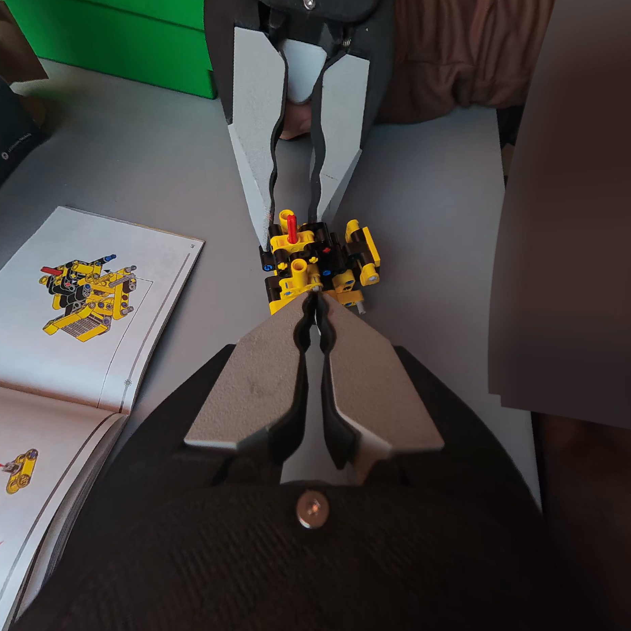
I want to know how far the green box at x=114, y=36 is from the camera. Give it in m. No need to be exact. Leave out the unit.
0.21
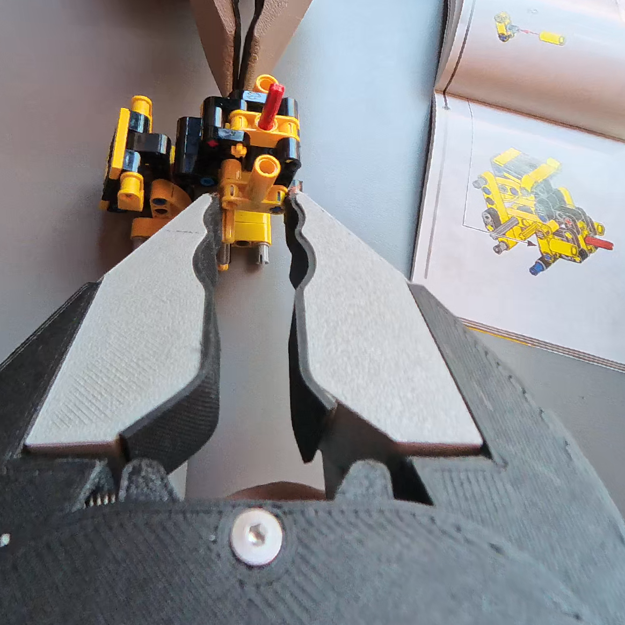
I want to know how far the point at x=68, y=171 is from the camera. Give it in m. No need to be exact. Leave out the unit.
0.17
